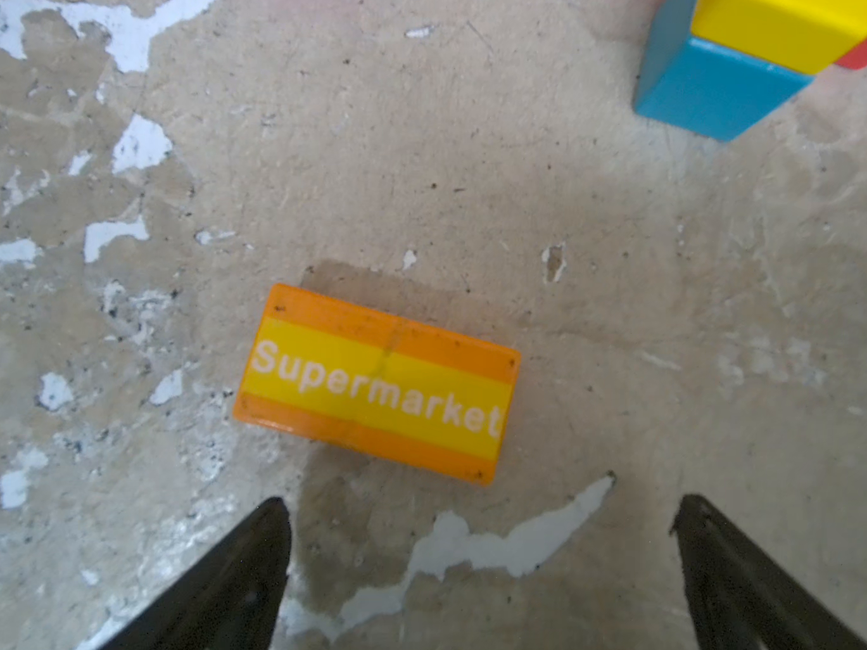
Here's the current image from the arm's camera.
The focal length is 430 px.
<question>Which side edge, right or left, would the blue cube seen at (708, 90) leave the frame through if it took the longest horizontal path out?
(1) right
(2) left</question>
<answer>2</answer>
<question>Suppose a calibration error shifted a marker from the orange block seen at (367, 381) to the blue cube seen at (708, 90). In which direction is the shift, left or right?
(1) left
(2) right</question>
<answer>2</answer>
